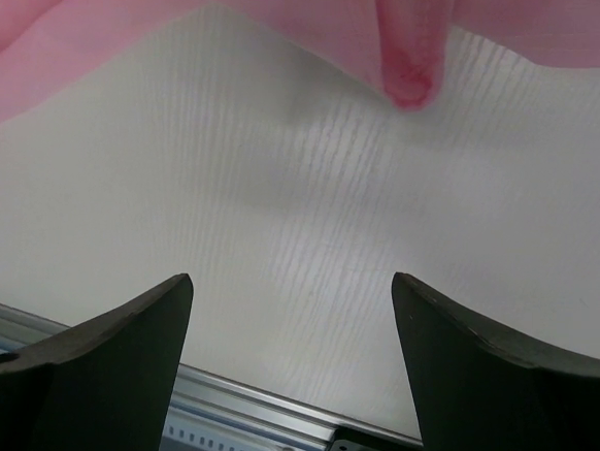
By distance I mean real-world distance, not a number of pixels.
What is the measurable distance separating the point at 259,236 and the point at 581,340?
0.200m

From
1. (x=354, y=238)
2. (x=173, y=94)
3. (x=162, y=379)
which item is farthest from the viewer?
(x=354, y=238)

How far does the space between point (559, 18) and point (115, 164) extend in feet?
0.744

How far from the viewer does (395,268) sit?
0.235 metres

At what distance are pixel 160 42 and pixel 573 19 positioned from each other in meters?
0.174

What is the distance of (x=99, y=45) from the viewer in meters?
0.197

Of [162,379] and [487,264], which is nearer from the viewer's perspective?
[162,379]

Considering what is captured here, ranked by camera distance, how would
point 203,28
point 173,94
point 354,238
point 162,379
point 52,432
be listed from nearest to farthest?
point 52,432 < point 162,379 < point 203,28 < point 173,94 < point 354,238

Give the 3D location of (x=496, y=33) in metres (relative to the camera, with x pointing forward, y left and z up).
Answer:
(0.161, -0.078, 0.076)

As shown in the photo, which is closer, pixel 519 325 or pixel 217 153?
pixel 217 153

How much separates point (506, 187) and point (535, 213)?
21mm

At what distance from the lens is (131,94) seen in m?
0.210

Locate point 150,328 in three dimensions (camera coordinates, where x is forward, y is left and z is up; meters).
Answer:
(0.107, 0.040, -0.028)

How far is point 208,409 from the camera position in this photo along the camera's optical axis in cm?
36.5

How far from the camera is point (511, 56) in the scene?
0.542 ft

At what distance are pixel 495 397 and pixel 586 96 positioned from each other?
0.151 meters

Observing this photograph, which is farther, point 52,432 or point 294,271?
point 294,271

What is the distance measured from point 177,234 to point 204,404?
190 mm

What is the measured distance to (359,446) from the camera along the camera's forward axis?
342 mm

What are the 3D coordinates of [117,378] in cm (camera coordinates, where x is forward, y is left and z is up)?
(8.8, 4.1, -3.4)

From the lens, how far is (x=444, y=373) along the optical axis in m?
0.099

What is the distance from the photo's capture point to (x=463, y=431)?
0.088m

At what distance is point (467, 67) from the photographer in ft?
0.560
